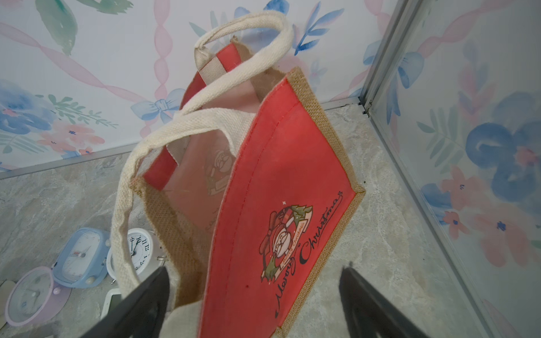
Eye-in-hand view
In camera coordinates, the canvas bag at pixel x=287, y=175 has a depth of 20.9 centimetres.
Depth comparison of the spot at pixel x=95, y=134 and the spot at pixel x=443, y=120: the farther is the spot at pixel x=95, y=134.
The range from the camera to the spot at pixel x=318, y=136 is 21.4 centimetres.
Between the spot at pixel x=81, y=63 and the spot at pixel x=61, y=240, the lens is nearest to the spot at pixel x=81, y=63.
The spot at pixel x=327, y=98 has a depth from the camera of 52.1 centimetres.
